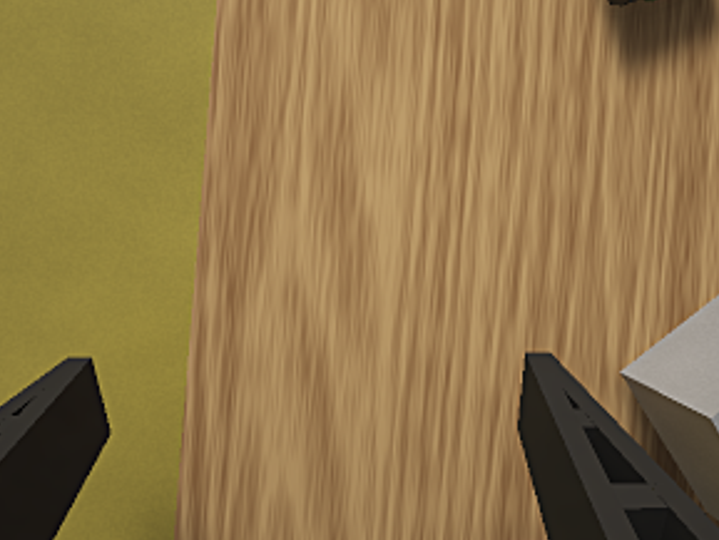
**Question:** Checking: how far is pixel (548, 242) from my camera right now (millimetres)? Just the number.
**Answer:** 134

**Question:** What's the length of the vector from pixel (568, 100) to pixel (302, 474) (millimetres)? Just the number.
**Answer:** 109

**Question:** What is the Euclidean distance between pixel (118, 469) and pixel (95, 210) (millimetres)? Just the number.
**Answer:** 56

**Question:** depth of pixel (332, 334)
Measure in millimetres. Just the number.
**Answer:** 130

